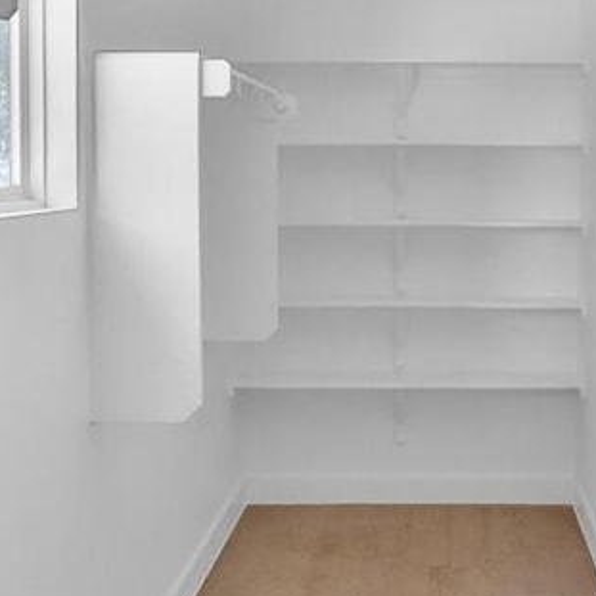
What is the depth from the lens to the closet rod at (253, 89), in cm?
363.5
